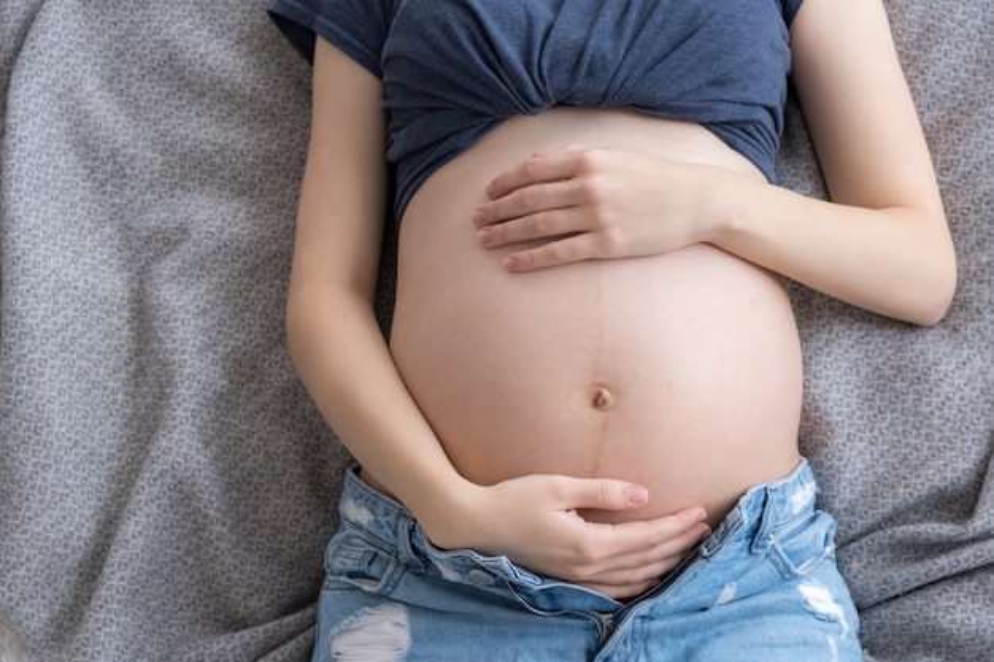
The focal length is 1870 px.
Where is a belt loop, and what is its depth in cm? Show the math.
Position in the image: (766, 521)
Edges: (759, 553), (772, 484)
Span in the image = √((772 - 759)² + (553 - 484)²) = 70 px
Real span ≈ 4.7 cm
Distance = focal length × real span / span in the image = 1870 × 4.7 / 70 = 125.6 cm
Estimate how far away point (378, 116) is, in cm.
139.9
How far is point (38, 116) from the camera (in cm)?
146.9
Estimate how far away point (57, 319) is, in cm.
142.4
